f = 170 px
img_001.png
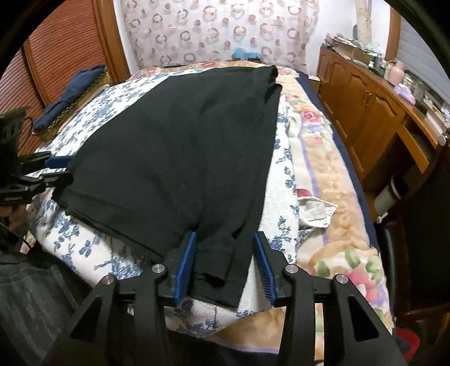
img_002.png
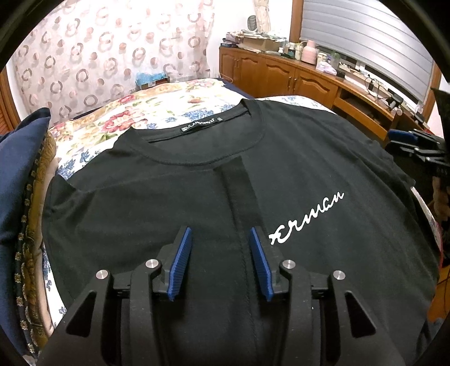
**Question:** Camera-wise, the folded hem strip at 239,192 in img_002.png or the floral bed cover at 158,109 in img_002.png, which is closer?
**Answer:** the folded hem strip

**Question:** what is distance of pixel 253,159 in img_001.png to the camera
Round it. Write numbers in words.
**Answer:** fourteen centimetres

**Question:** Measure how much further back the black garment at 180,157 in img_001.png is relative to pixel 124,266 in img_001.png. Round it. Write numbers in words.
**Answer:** three centimetres

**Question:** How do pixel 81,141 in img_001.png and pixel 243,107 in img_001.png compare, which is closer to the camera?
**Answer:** pixel 243,107 in img_001.png

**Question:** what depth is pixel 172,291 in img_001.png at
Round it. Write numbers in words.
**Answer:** six centimetres

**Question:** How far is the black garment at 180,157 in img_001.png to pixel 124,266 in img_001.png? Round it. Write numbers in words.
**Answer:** nine centimetres

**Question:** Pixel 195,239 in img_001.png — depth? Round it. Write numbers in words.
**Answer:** ten centimetres

